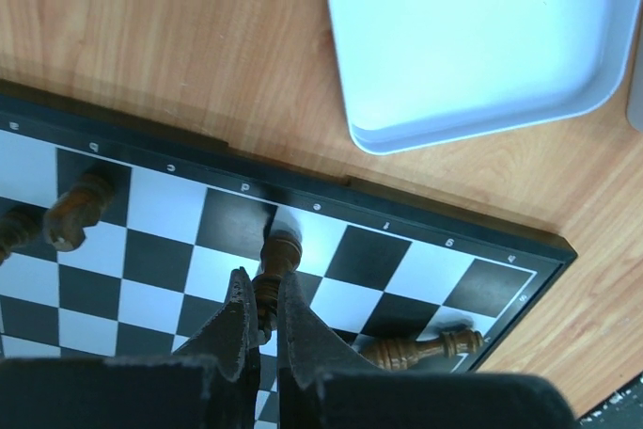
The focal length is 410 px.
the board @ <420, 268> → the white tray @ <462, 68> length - 8.9 cm.
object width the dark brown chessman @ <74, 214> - 1.6 cm.
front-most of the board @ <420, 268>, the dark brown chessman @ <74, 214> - The dark brown chessman.
